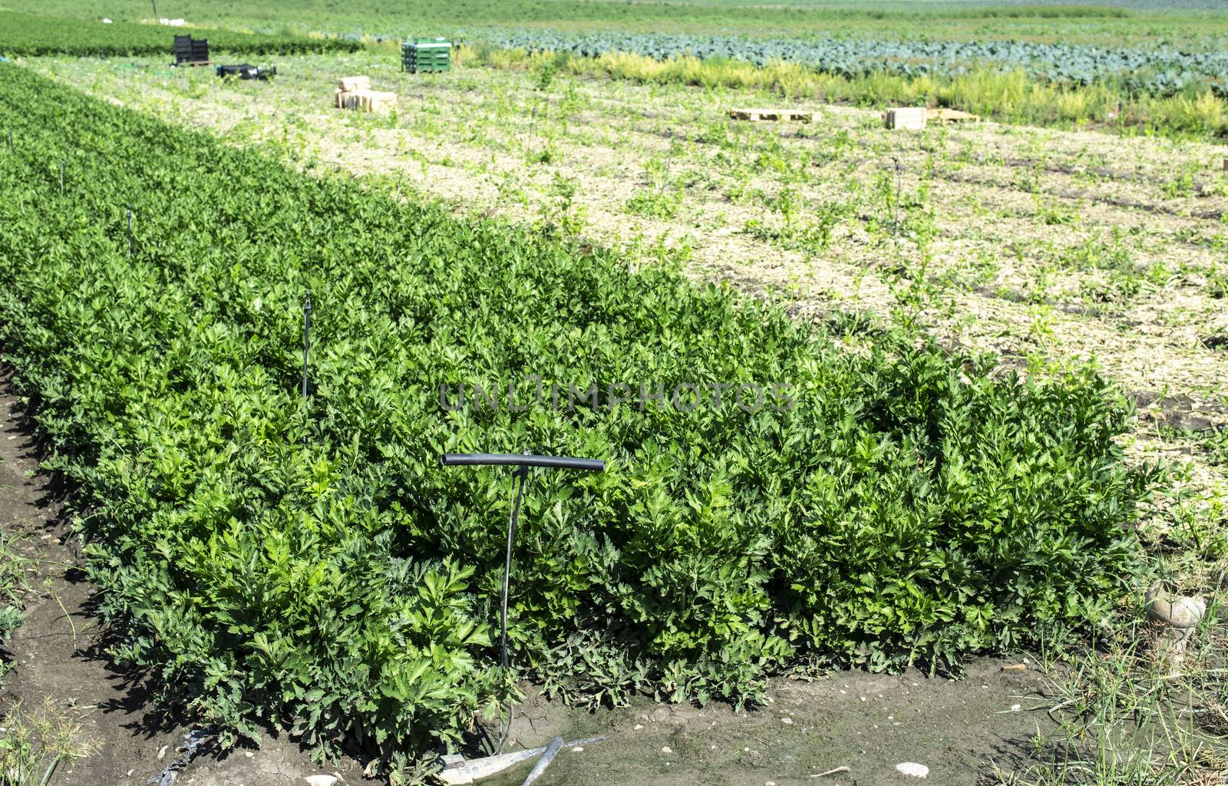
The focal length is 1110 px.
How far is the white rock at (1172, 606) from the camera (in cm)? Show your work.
Endpoints: (1146, 605), (1205, 613)
True size ≈ 25.6 cm
Size in the image = √((1205 - 1146)² + (613 - 605)²) = 60 px
Distance = focal length × true size / size in the image = 1110 × 25.6 / 60 = 473.6 cm
